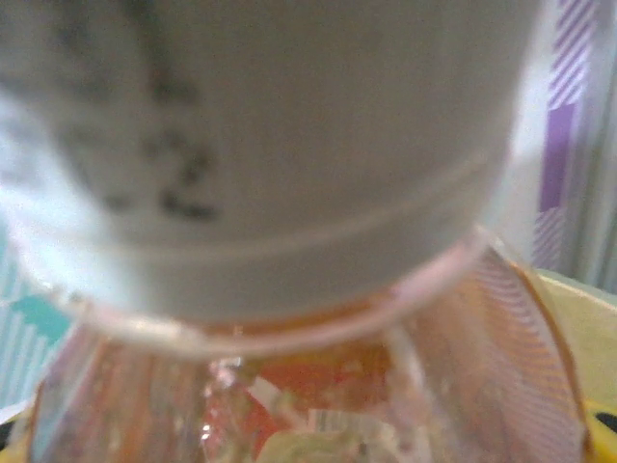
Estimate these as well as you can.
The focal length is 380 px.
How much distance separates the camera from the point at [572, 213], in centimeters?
Roughly 30.9 cm.
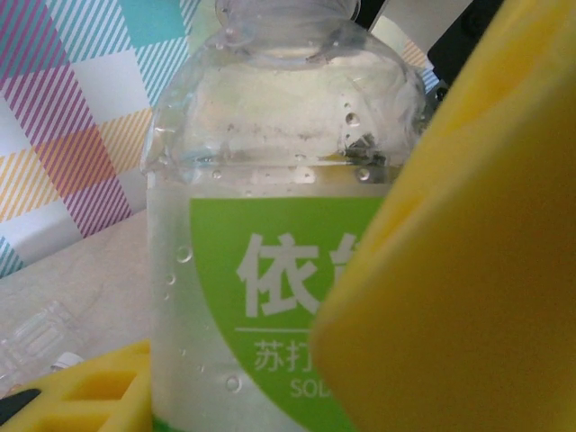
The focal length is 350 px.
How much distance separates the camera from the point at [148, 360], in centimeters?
Roughly 7.3 cm.
